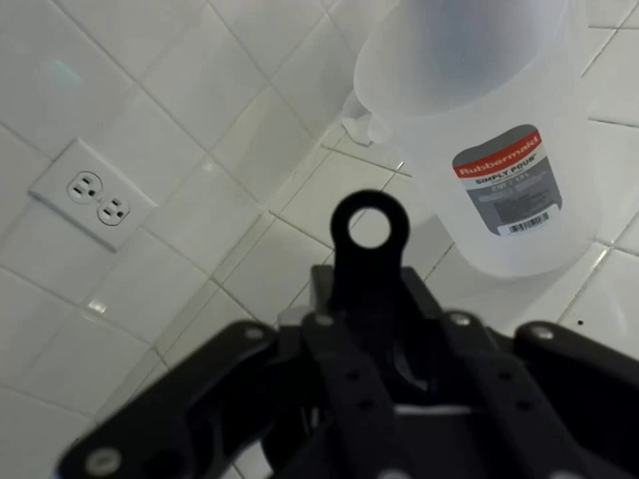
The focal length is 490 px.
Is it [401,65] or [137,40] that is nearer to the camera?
[401,65]

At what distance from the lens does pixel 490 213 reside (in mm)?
341

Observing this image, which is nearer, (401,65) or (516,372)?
(516,372)

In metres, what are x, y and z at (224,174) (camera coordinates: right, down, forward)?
(-0.115, -0.078, 0.579)

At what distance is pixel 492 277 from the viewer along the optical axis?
16.87 inches

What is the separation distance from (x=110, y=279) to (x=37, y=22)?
0.874 ft

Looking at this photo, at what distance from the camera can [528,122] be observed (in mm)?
281

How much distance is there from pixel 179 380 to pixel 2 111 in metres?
0.419

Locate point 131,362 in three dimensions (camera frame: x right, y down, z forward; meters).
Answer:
(-0.235, 0.154, 0.592)

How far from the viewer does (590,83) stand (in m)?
0.494

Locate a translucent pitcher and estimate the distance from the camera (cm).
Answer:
(510, 247), 37.6 cm

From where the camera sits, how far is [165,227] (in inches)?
21.76

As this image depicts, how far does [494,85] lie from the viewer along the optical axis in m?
0.260

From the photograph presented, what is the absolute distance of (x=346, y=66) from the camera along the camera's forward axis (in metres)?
0.642

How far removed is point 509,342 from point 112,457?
0.094m

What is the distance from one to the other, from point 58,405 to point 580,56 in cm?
60.0

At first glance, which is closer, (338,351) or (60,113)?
(338,351)

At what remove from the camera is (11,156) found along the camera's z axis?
16.64 inches
